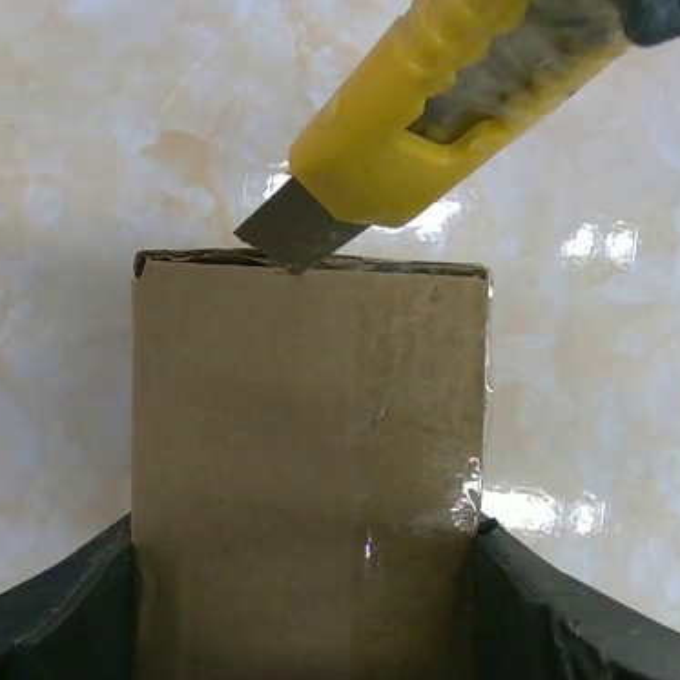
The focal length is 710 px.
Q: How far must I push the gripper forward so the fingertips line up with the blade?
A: ~11 millimetres
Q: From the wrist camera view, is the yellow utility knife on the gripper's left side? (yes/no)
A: no
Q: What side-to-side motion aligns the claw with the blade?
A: left 2 millimetres
